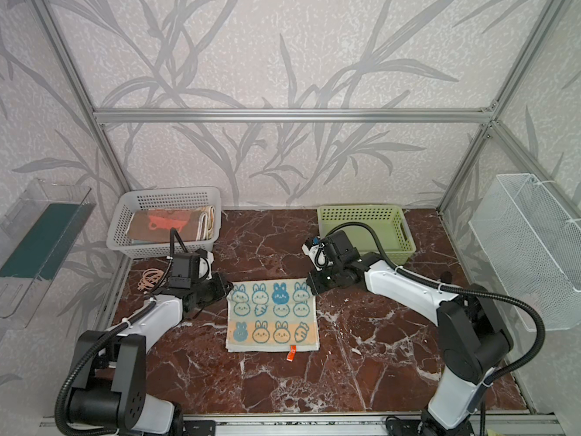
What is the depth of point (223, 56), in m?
0.865
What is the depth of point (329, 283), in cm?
81.1
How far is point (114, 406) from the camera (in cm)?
43.7
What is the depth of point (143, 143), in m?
1.060
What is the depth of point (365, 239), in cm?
74.6
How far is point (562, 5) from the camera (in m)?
0.742
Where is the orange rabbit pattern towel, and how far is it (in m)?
(206, 226), 1.103 m
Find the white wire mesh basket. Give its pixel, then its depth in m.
(566, 283), 0.614 m
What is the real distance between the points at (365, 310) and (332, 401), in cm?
28.3
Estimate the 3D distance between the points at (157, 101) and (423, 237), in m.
0.999
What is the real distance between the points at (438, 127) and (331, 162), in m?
0.354
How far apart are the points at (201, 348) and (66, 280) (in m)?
0.416
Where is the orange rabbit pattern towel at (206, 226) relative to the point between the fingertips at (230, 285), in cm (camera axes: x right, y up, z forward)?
-10.7, 17.7, 17.3
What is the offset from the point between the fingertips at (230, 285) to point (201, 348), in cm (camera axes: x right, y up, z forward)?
-7.9, -17.3, -2.8
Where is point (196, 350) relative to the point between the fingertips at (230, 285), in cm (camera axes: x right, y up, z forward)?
-9.3, -17.8, -2.9
